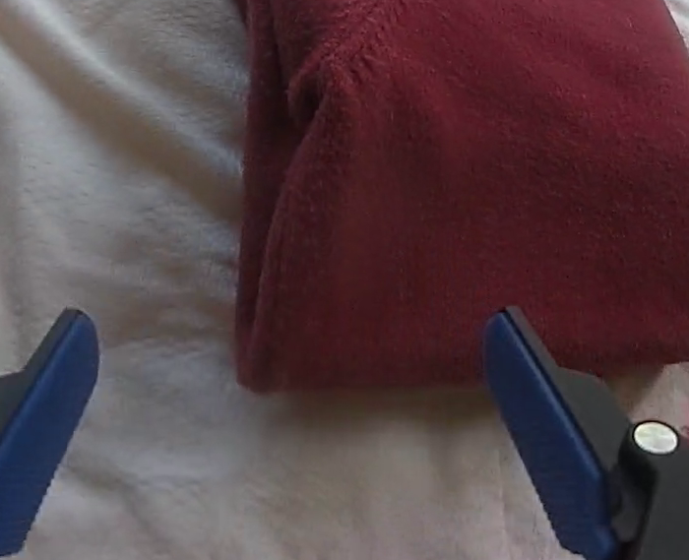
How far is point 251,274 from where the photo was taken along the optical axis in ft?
0.663

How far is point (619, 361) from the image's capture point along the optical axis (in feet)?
0.790

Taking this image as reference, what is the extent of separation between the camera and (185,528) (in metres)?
0.202

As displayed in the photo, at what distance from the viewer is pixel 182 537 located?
201 mm

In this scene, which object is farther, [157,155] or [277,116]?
[157,155]

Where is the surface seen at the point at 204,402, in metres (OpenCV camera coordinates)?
(-0.051, 0.046, 0.217)

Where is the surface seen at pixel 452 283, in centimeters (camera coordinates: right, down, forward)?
(3.8, 0.2, 21.0)

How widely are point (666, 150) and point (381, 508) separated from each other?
19.8 cm

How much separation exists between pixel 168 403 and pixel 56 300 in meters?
0.057

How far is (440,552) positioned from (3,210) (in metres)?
0.221

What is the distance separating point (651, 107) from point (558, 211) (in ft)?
0.264

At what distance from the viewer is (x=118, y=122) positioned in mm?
232

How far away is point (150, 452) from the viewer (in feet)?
0.677

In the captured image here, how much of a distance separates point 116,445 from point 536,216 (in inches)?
7.03

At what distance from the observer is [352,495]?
225 millimetres

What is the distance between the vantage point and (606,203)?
9.33 inches

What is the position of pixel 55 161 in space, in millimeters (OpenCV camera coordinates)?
(-116, -44, 220)

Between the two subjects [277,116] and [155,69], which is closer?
[277,116]

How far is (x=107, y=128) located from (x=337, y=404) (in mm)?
145

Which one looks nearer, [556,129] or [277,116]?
[277,116]

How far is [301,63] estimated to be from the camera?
194 millimetres
